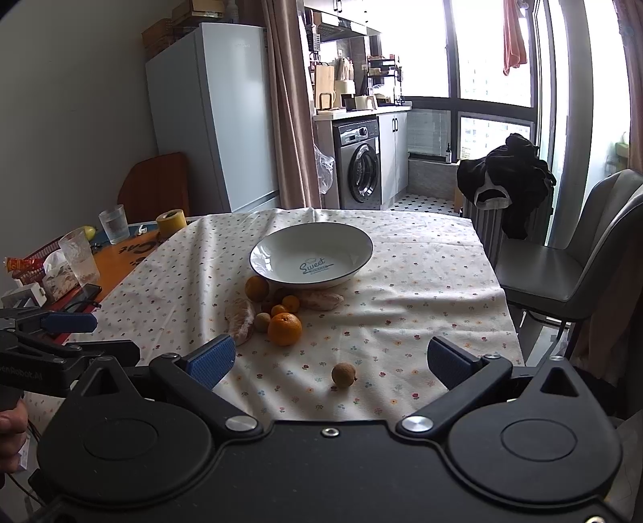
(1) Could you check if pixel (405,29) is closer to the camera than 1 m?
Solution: no
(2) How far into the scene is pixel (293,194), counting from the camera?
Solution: about 1.52 m
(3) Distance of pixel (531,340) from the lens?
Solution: about 1.17 m
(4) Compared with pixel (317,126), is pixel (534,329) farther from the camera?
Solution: no
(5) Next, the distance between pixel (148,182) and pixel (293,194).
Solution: about 0.75 m
